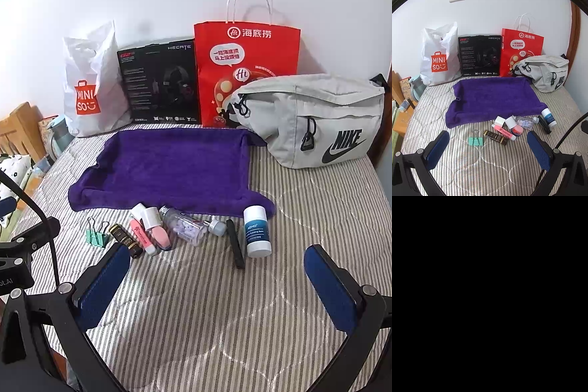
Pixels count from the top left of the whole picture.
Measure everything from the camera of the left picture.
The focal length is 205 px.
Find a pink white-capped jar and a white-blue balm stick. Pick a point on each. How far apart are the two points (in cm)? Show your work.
Pink white-capped jar: pixel (156, 225), depth ≈ 29.8 cm
White-blue balm stick: pixel (256, 231), depth ≈ 29.1 cm
Gap in the image plane ≈ 15.0 cm
Depth gap = 29.8 − 29.1 = 0.7 cm
Straight-line distance = √(gap in the image plane² + depth gap²) = √(15.0² + 0.7²) = 15.0 cm
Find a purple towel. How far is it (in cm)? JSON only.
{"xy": [173, 166], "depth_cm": 43.2}
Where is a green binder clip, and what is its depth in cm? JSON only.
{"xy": [96, 234], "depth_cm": 30.9}
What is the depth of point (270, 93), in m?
0.342
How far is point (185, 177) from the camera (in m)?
0.409
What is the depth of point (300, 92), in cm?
31.2
